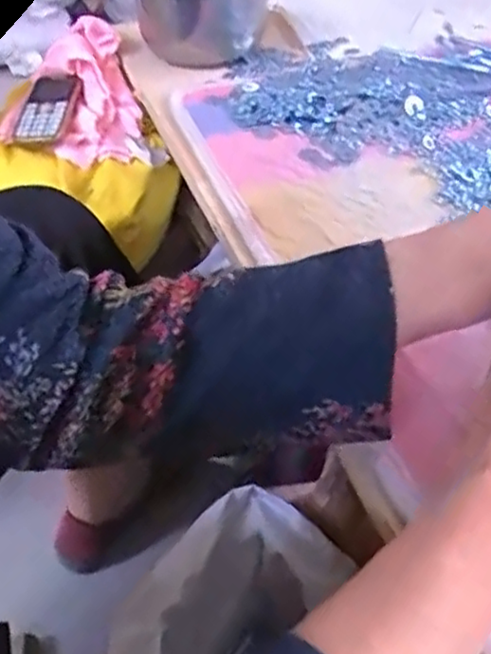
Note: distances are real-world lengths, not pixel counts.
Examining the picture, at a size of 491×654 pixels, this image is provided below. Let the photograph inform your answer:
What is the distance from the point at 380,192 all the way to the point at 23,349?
0.343m

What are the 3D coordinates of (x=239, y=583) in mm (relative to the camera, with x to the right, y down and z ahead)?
(-6, 244, 676)

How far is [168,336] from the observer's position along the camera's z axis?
326mm

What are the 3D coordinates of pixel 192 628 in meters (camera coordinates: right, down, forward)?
(-0.049, 0.283, 0.671)

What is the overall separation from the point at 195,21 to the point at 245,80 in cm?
9.4

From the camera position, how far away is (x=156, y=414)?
13.05 inches

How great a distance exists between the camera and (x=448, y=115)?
63.7cm

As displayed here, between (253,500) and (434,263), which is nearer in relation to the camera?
(434,263)

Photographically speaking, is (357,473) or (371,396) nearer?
(371,396)

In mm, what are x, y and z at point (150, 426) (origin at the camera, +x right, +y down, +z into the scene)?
(-46, 47, 336)

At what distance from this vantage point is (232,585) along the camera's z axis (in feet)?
2.222

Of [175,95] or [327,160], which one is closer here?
[327,160]

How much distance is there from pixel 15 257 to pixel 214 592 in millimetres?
473

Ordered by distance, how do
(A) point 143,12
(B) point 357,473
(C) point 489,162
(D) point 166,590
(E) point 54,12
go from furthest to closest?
1. (E) point 54,12
2. (A) point 143,12
3. (D) point 166,590
4. (C) point 489,162
5. (B) point 357,473

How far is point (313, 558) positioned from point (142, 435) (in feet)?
1.245

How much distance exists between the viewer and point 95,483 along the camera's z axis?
0.825 metres

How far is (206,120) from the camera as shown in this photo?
0.661m

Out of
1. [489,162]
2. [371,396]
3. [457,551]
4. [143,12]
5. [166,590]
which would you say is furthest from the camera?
[143,12]

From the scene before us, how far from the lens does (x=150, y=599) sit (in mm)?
657

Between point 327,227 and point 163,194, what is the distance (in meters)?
0.297

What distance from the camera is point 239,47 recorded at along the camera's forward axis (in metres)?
0.759

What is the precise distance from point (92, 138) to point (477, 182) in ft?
1.420

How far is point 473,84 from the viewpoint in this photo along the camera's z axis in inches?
27.14
